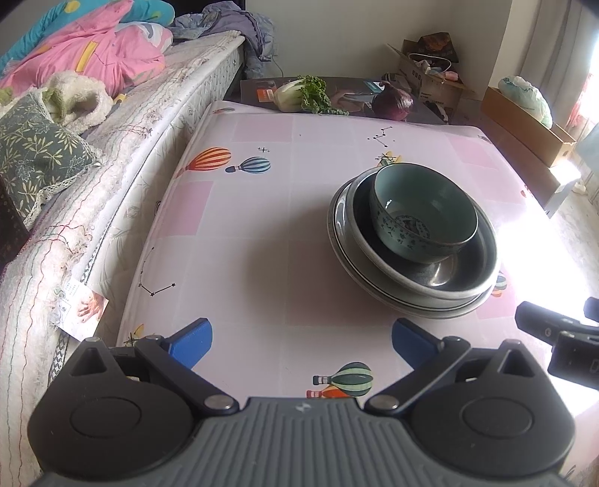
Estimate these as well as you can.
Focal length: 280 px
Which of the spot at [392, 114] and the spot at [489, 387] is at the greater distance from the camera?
spot at [392, 114]
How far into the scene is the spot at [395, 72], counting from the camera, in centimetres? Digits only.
154.0
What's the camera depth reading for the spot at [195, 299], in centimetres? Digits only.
25.6
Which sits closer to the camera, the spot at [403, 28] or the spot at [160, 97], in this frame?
spot at [160, 97]
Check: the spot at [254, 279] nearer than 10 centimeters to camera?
No
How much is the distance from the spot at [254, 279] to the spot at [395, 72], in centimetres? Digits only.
192.8
